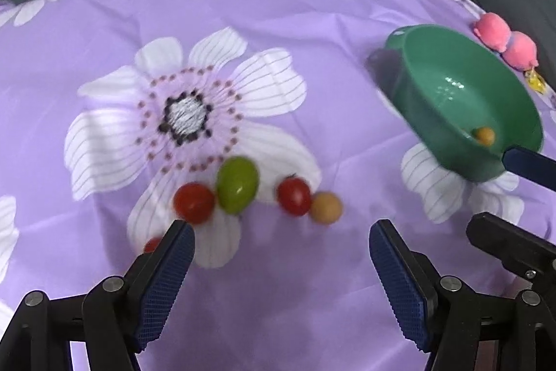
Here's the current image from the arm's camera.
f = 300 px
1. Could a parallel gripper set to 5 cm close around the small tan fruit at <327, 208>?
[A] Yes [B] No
A
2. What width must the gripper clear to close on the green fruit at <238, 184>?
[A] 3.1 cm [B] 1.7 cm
A
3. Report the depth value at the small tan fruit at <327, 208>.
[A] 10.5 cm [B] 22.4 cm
B
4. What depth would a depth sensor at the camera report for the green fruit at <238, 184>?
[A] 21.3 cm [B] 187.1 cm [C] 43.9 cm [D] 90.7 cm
A
